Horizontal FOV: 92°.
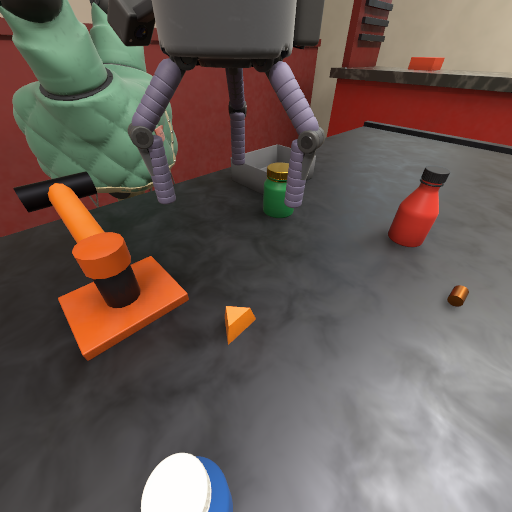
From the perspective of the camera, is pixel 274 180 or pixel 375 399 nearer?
pixel 375 399

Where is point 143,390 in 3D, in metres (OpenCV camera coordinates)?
(-0.115, 0.137, 0.252)

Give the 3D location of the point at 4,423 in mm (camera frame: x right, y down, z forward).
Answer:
(-233, 155, 229)

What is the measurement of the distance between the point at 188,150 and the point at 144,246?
7.517ft

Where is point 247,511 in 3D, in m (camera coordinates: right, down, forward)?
(-0.006, 0.193, 0.187)

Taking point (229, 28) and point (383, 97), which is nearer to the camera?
point (229, 28)

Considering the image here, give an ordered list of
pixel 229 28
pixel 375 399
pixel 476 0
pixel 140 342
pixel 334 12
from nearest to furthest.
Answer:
pixel 229 28 → pixel 375 399 → pixel 140 342 → pixel 476 0 → pixel 334 12

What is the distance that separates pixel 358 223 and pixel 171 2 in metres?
0.462

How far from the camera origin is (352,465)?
0.685 feet

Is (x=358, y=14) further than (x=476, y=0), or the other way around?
(x=476, y=0)

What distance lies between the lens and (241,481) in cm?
20.0

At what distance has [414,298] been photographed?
0.352 m

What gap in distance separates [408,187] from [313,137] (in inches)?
24.39

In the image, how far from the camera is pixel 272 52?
0.136 meters

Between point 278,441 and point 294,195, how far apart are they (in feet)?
0.704

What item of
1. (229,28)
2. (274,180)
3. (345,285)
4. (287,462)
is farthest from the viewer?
(274,180)

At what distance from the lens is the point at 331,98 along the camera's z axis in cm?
368.1

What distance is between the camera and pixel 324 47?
345.1 cm

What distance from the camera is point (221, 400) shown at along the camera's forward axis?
24.6 cm

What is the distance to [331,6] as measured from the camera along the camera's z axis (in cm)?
318.5

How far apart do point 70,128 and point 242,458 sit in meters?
0.766

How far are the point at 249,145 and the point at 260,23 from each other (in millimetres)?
3054

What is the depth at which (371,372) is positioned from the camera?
270mm
